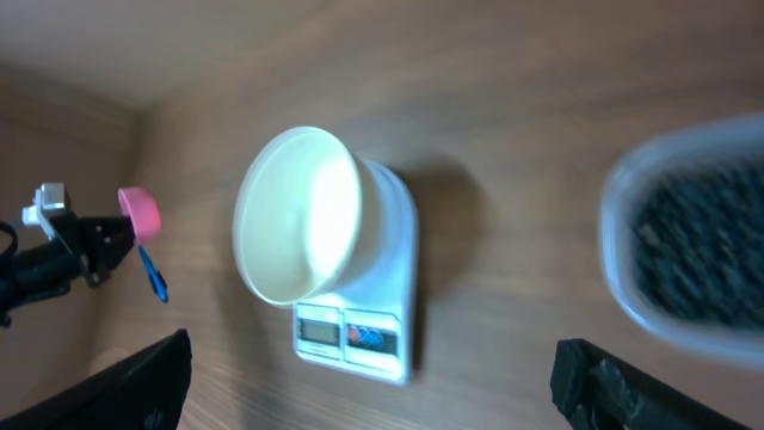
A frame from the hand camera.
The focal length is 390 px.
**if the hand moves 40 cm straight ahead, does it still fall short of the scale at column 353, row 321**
No

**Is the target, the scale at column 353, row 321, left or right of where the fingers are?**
Left

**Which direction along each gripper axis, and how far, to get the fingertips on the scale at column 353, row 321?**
Left by 2.6 cm, down by 19.4 cm and forward by 24.3 cm

